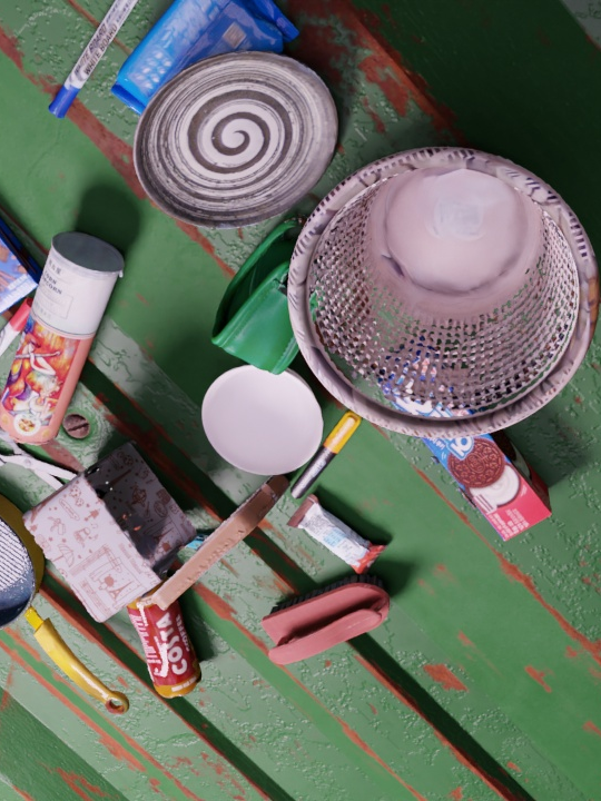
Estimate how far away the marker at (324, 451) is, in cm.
103.7
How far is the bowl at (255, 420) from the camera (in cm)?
99.7
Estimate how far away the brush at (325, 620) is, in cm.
109.6
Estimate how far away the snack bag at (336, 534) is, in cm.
107.0
